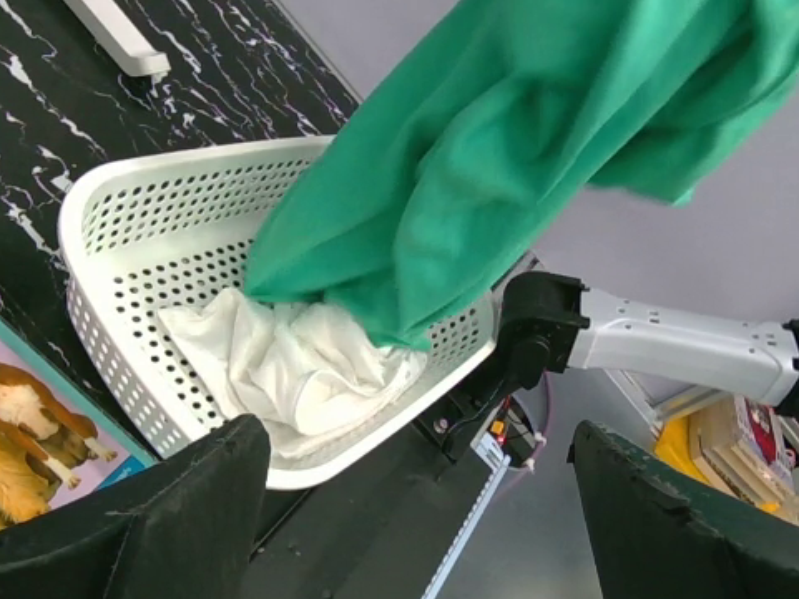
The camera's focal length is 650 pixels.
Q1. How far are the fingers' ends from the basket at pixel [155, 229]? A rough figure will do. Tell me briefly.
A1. approx 40 centimeters

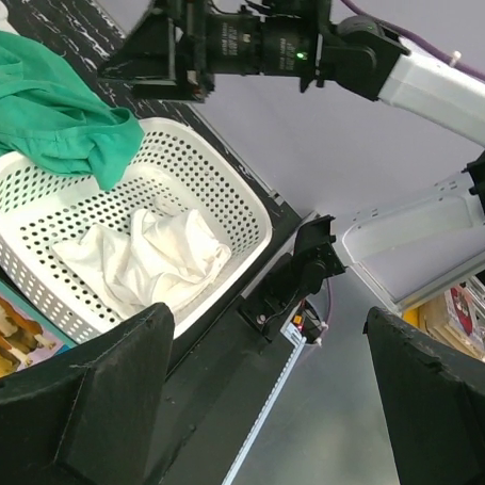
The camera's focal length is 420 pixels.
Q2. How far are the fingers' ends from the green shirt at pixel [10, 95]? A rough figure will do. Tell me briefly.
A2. approx 44 centimeters

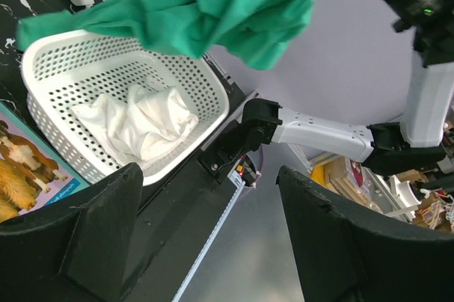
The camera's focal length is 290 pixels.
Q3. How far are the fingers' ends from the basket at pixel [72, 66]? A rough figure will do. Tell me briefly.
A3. approx 41 centimeters

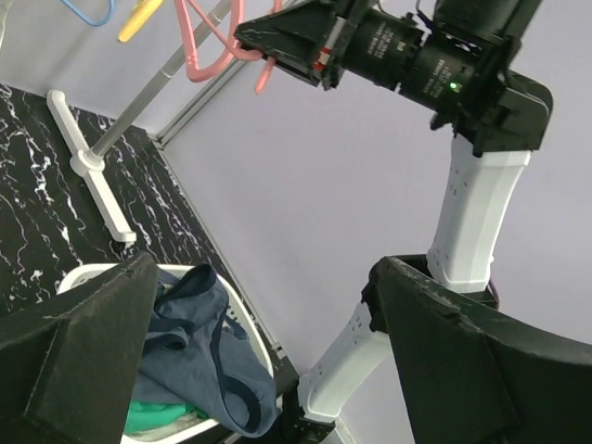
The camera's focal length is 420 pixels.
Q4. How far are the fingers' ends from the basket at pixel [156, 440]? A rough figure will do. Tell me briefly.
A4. approx 41 centimeters

